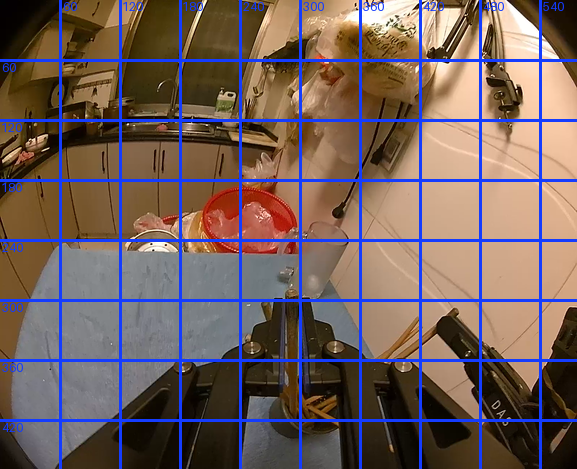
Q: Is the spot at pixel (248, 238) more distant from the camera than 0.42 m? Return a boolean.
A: true
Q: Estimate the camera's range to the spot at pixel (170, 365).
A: 0.264 m
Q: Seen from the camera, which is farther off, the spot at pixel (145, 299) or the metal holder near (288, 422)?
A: the spot at pixel (145, 299)
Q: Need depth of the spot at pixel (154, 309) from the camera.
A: 0.327 m
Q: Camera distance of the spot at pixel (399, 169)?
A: 0.456 m
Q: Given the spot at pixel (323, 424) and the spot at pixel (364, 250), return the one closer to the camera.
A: the spot at pixel (323, 424)
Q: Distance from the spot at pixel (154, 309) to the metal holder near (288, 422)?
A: 0.285 m
